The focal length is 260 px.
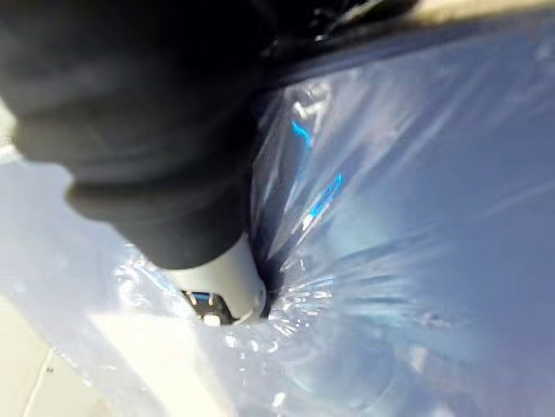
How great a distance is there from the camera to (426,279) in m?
0.100

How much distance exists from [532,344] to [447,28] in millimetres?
118

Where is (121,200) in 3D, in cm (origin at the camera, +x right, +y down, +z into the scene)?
(-4.2, -0.5, 7.5)

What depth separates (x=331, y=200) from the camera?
3.79 inches

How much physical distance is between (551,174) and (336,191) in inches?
2.32

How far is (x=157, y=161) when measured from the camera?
2.80 inches

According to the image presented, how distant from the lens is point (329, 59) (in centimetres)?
7.7

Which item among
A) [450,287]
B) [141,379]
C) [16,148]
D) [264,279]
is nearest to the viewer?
[16,148]

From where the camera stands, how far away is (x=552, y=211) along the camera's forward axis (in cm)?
7.5

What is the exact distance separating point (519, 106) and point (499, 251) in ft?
0.149

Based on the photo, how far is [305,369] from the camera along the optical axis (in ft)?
0.459

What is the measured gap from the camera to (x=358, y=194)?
9.3 cm

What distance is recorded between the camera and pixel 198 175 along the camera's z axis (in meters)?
0.079

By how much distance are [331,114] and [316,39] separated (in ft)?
0.070

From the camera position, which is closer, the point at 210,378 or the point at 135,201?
the point at 135,201

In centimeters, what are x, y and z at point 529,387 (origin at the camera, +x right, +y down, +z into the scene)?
(11.4, 7.4, 11.1)

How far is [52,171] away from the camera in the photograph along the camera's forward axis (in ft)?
0.458

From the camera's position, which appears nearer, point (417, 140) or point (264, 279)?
point (417, 140)

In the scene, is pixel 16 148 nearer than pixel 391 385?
Yes

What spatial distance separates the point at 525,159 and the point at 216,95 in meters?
0.087

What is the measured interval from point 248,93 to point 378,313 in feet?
0.329

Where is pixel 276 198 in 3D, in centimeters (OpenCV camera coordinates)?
(0.2, -0.8, 10.3)

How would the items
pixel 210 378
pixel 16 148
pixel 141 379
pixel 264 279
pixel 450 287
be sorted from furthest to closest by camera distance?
pixel 141 379 > pixel 210 378 > pixel 264 279 > pixel 450 287 > pixel 16 148
